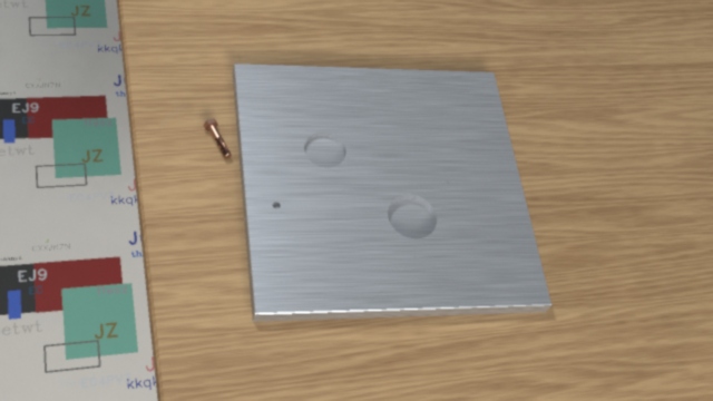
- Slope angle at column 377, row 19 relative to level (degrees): 0
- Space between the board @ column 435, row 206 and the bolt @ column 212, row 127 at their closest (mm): 6
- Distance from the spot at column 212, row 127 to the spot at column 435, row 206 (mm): 174
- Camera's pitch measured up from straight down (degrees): 34
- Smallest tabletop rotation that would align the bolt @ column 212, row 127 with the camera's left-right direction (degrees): 61
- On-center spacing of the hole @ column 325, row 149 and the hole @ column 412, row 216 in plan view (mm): 82
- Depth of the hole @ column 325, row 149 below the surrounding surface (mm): 5
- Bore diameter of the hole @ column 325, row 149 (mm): 31
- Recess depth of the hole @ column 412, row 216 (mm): 8
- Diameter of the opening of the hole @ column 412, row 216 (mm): 37
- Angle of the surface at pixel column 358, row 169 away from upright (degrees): 90
